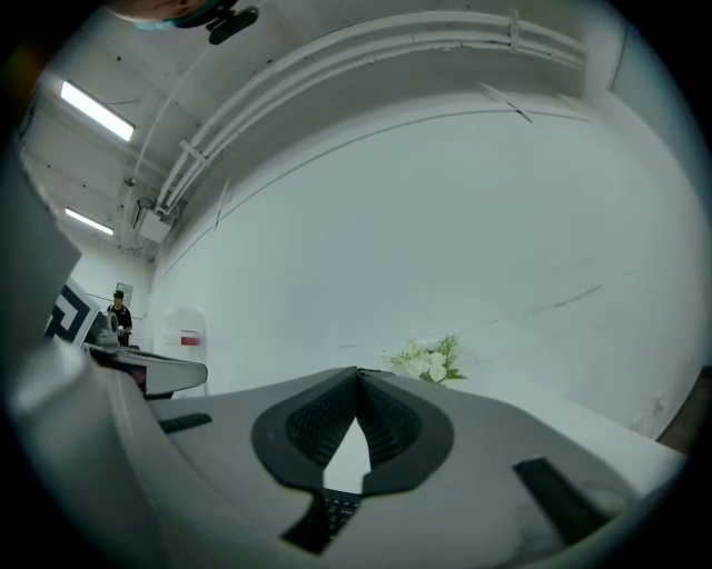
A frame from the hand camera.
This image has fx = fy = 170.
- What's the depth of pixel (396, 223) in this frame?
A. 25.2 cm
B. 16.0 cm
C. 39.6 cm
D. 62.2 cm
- D.
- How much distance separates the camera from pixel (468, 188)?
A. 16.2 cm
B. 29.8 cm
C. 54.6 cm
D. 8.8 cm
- C.
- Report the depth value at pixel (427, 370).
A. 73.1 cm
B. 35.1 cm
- B.
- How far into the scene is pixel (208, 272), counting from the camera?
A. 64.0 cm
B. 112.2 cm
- B.
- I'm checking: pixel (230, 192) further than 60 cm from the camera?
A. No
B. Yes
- B.
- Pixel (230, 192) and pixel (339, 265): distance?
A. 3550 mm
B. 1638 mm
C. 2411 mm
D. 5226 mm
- B.
